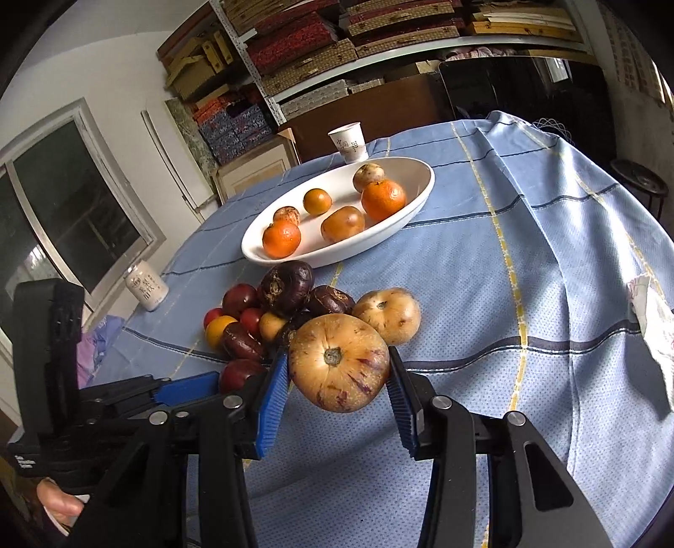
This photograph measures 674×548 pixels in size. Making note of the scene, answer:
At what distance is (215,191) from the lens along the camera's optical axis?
1581 millimetres

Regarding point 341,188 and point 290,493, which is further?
point 341,188

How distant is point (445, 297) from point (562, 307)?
8.8 centimetres

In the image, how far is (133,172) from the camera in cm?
103.2

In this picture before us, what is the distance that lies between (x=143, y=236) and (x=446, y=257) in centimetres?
162.3

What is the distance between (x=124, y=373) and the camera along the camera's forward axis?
0.287m

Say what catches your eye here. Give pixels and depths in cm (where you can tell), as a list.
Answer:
- drink can (148, 287): 38.0 cm
- crumpled paper scrap (651, 321)

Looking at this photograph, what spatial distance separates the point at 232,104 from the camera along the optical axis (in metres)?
1.325

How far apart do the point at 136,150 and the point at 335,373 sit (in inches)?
68.13

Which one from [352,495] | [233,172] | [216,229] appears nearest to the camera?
[352,495]

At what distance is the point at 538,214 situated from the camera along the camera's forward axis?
0.190m

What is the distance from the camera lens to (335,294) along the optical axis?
0.613ft

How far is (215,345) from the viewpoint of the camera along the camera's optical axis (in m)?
0.208

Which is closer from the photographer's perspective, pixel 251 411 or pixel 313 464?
pixel 251 411

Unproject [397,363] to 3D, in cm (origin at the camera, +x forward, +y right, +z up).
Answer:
(10.4, 2.5, -3.2)

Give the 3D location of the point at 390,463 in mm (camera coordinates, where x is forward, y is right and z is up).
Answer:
(107, 26, -88)

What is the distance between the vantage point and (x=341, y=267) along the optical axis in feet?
0.838

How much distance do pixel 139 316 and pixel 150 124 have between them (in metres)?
1.472
